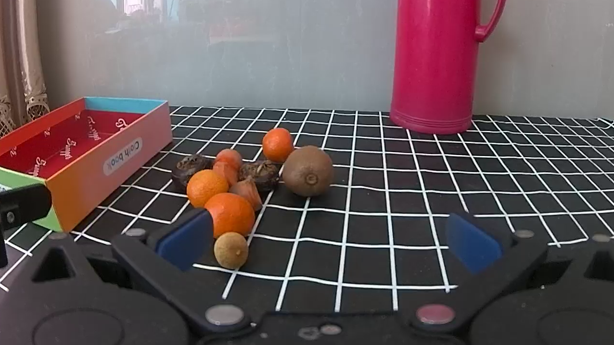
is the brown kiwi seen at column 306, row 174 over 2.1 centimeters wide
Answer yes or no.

yes

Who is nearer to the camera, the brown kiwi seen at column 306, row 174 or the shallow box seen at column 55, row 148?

brown kiwi

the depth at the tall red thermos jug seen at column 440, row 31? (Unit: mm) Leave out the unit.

490

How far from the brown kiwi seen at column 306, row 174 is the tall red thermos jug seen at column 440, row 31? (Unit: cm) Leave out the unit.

29.9

